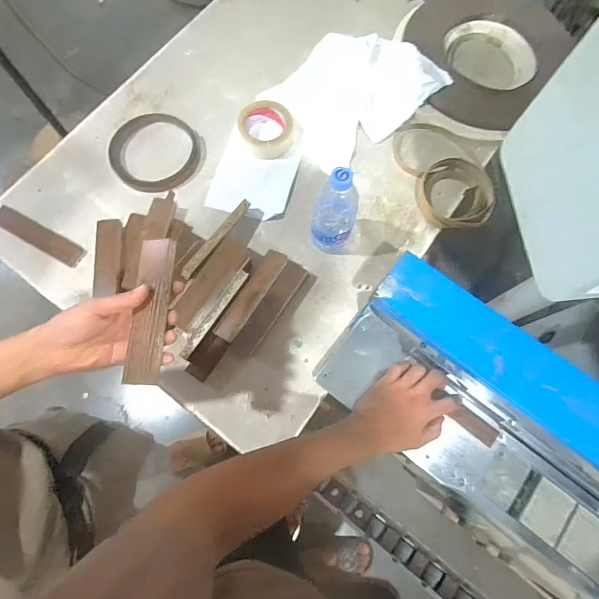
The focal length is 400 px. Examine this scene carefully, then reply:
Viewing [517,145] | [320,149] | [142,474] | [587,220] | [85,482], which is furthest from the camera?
[142,474]

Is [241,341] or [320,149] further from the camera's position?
[320,149]

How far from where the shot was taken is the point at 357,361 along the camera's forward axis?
25.42 inches

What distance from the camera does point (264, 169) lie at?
2.547ft

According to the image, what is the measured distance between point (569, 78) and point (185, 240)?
0.58 metres

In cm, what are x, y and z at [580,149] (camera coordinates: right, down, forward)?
(24.2, -13.0, 34.3)

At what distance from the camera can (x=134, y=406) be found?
152.2cm

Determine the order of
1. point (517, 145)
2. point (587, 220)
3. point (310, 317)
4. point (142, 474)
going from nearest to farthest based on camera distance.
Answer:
point (587, 220) < point (517, 145) < point (310, 317) < point (142, 474)

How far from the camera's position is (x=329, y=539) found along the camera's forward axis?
1310 millimetres

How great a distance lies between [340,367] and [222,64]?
0.66m

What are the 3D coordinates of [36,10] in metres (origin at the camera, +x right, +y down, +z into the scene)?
(-1.353, -1.489, 2.046)

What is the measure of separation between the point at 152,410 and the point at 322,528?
0.76 m

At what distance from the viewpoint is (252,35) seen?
2.787 feet

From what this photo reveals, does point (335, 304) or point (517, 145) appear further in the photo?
point (335, 304)

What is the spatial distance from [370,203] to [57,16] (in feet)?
7.37

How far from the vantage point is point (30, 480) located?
0.48 meters

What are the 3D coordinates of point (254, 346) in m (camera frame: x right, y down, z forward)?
(-0.074, 0.078, 0.653)

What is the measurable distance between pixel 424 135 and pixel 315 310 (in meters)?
0.42

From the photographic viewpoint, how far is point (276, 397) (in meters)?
0.65

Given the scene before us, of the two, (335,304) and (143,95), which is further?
(143,95)

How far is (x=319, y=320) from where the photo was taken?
689 millimetres

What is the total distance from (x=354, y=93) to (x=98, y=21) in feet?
6.19

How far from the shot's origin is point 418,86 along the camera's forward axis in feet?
2.63
